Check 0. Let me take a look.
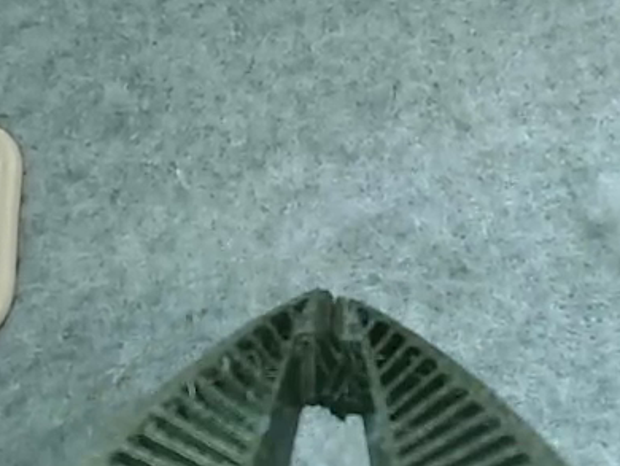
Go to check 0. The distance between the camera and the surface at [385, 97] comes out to 212 mm.
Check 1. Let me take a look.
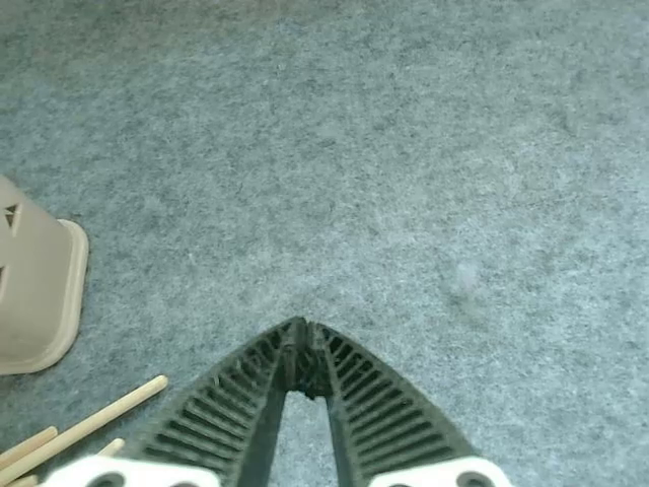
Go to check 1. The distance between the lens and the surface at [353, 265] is 204 mm.
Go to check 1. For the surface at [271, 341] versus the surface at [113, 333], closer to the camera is the surface at [271, 341].
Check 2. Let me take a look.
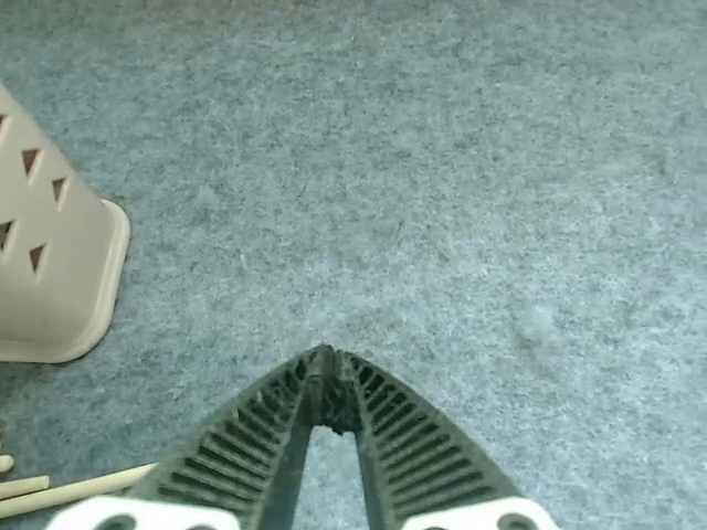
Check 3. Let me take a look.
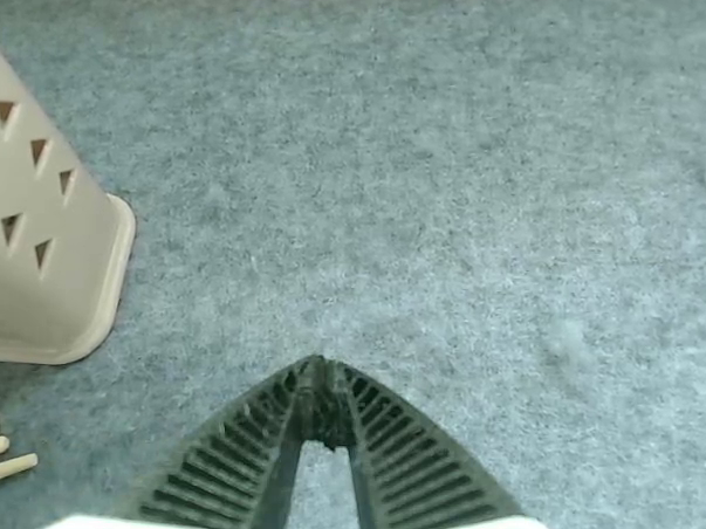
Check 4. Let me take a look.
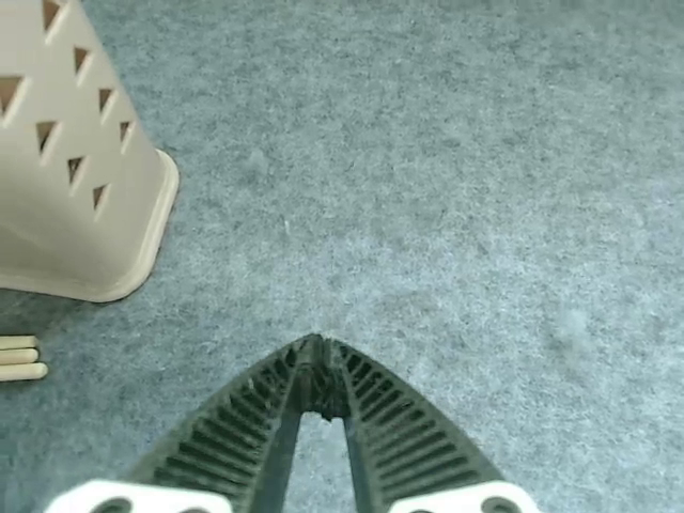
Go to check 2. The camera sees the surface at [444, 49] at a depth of 263 mm.
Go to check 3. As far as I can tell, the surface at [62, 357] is 192 mm from the camera.
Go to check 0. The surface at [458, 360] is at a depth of 185 mm.
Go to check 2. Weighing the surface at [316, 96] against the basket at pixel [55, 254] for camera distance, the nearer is the basket at pixel [55, 254].
